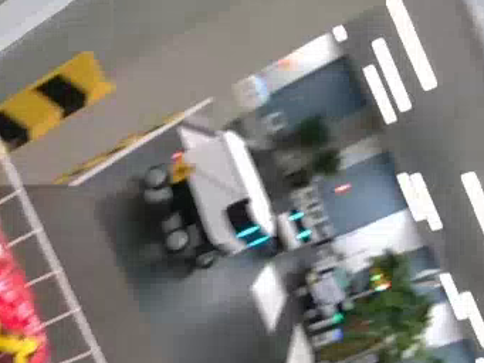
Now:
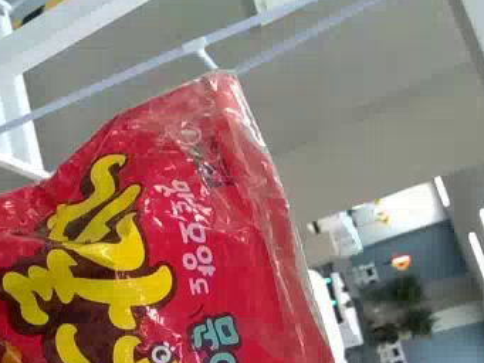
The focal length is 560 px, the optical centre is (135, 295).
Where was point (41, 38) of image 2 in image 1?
out of view
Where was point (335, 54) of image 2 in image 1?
out of view
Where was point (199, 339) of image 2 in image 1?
moved
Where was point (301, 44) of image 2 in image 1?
out of view
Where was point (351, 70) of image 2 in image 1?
out of view
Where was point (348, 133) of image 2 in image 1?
out of view
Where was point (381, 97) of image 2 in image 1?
out of view
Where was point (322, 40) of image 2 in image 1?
out of view
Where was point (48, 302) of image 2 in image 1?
moved
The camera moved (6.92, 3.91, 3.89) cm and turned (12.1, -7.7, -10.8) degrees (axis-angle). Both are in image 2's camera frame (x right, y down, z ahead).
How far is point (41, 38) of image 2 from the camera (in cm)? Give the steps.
Same point in image 1: out of view, so can't triangulate
Estimated depth ≈ 29.6 cm
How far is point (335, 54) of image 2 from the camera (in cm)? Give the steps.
Same point in image 1: out of view, so can't triangulate
Estimated depth ≈ 120.9 cm
